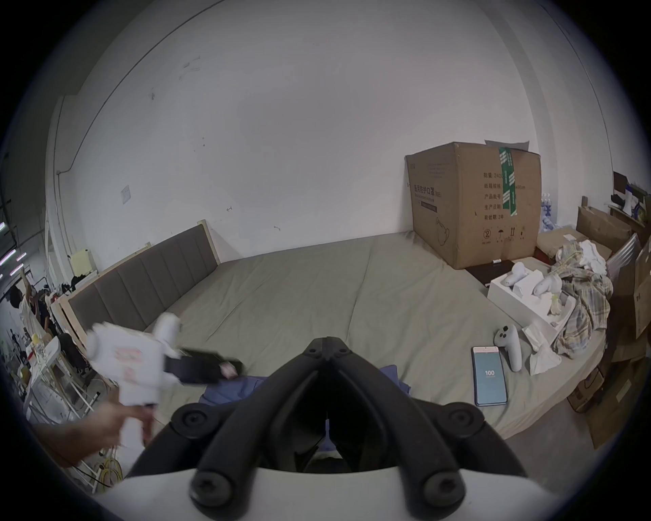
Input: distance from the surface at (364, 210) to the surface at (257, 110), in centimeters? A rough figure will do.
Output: 100cm
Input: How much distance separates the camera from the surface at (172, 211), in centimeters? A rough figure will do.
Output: 130cm
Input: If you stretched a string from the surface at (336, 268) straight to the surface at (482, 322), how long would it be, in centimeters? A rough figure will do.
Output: 64cm
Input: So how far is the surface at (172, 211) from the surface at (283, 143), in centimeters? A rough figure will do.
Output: 113cm
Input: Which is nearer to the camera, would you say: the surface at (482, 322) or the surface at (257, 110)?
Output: the surface at (482, 322)
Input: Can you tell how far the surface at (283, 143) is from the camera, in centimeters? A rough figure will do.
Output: 107cm
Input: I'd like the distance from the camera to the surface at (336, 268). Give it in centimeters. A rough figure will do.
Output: 90cm
